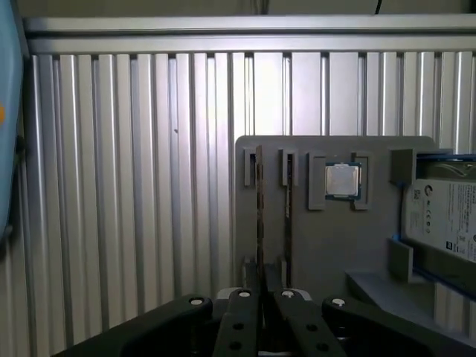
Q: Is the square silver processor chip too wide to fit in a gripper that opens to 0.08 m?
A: No
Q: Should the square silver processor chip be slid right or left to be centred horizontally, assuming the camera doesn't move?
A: left
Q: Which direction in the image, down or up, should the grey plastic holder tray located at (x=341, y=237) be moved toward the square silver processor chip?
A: up
